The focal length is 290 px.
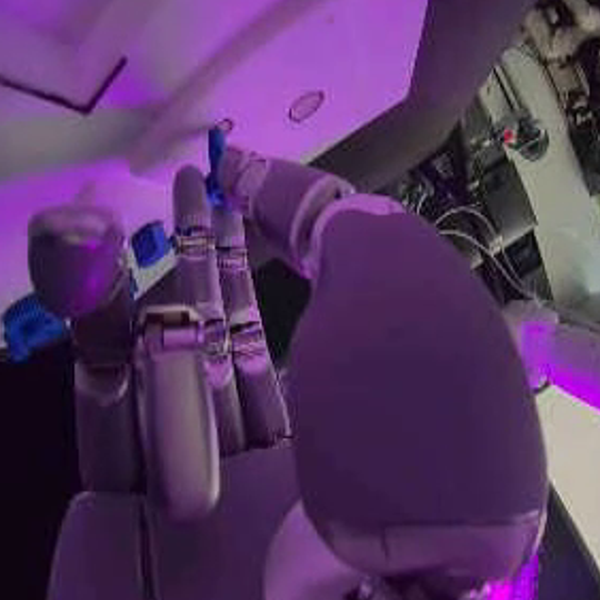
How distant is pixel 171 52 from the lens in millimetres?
76

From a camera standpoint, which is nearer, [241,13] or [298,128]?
[241,13]

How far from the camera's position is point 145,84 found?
8.2 cm

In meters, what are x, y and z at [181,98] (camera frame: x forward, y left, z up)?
(0.096, 0.047, 0.063)

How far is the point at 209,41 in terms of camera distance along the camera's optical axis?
0.266 ft

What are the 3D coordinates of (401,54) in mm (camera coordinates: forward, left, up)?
(148, -65, 122)

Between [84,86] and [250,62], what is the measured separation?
65 millimetres

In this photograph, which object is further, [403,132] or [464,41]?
[403,132]

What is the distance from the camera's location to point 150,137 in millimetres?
104

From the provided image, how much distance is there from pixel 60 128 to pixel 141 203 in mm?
71

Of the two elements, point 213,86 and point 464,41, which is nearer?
point 213,86

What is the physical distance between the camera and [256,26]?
3.35 inches

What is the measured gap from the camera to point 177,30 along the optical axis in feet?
0.229

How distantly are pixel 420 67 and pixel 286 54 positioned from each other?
0.134 m

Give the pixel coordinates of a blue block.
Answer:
(30, 330)

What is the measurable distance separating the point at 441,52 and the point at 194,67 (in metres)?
0.183

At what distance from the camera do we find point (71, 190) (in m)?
0.099

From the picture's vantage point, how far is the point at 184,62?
83mm
